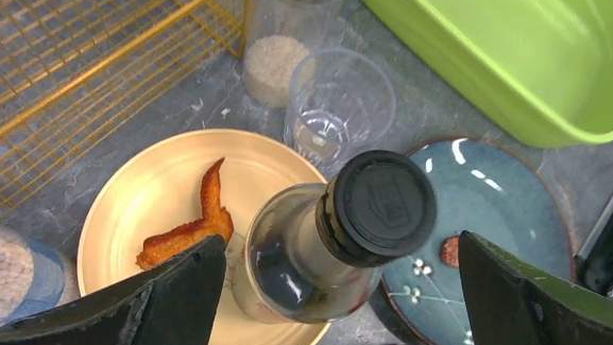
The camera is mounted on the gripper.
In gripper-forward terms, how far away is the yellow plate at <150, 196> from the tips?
Estimated 12.9 cm.

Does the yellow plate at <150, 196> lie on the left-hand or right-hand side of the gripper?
My answer: left.

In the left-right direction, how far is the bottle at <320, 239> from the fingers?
About 0.6 cm left, I think.

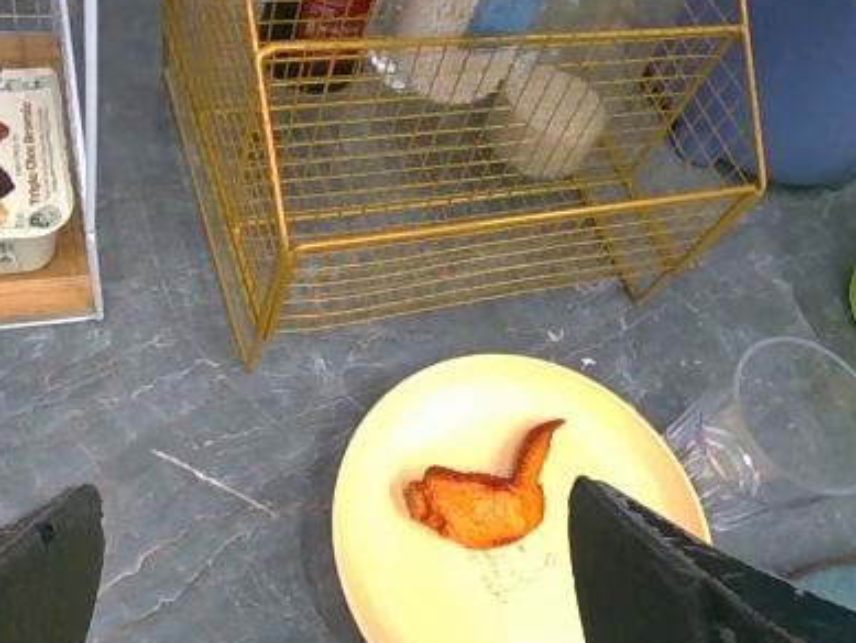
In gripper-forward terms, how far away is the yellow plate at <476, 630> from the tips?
Estimated 10.2 cm.

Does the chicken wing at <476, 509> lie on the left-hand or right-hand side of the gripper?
My answer: right.

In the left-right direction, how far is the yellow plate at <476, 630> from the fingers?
About 6.6 cm right, I think.

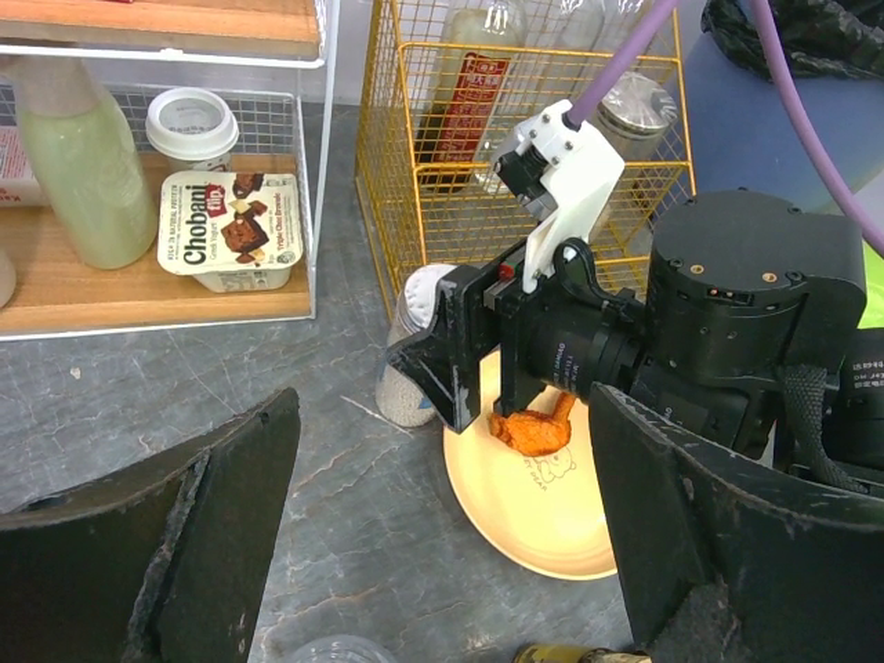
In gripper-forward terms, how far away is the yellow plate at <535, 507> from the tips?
Estimated 9.3 cm.

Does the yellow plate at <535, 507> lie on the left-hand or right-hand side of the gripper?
My answer: right.

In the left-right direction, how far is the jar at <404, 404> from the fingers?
About 3.2 cm left, I think.

